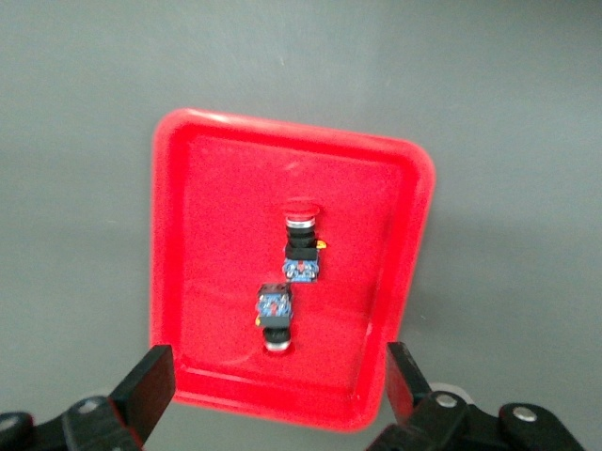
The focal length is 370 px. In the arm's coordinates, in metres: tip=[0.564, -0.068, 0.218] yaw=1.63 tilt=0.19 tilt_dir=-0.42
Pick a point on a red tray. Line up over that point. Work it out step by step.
Red tray: at (217, 236)
Going straight down, the gripper lands at: (310, 243)
Gap right in the image ≈ -0.100 m
Gap up in the image ≈ -0.001 m
Image right, in the arm's axes = (cos(yaw), sin(yaw)) = (cos(1.63), sin(1.63)) = (-0.059, 0.998)
Image up, in the arm's axes = (-sin(yaw), cos(yaw)) = (-0.998, -0.059)
Move = gap right · image right + gap up · image up = -0.100 · (-0.059, 0.998) + (-0.001) · (-0.998, -0.059) = (0.007, -0.100) m
Target = tip + move = (0.564, -0.068) + (0.007, -0.100) = (0.571, -0.168) m
Distance to move = √(0.007² + (-0.100)²) = 0.100 m
Lined up to begin with (within 0.02 m)? 0.100 ≥ 0.02, so no
